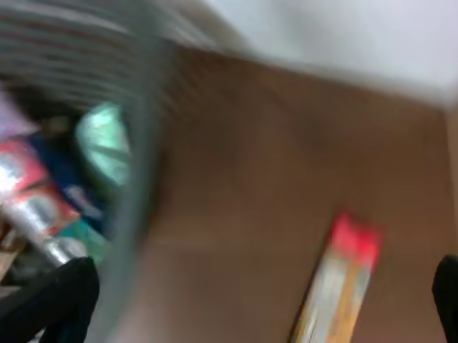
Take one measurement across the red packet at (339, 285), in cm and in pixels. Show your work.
Real span ≈ 8.8 cm
Edge pixels: (312, 276), (365, 294)
Span in pixels = √((365 − 312)² + (294 − 276)²) = 56 px
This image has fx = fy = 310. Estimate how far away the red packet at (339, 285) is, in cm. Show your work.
Depth = focal length × real span / span in pixels = 310 × 8.8 / 56 = 48.7 cm
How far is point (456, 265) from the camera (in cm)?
8.4
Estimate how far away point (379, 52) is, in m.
0.548
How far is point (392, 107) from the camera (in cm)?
63.3
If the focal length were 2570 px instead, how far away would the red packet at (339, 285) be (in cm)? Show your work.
Depth = focal length × real span / span in pixels = 2570 × 8.8 / 56 = 403.9 cm
